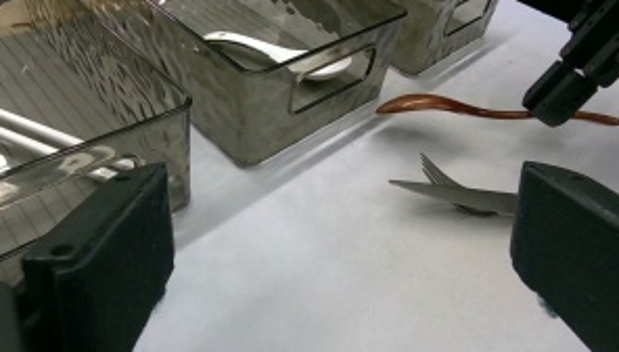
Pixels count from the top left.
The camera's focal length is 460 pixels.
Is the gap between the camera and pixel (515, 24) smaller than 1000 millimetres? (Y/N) Y
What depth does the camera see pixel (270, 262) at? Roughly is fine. 255 millimetres
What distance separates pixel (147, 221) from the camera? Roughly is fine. 86 millimetres
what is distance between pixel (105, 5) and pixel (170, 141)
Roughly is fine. 179 millimetres
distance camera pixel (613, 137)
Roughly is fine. 391 millimetres
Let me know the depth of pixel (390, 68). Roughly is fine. 416 millimetres
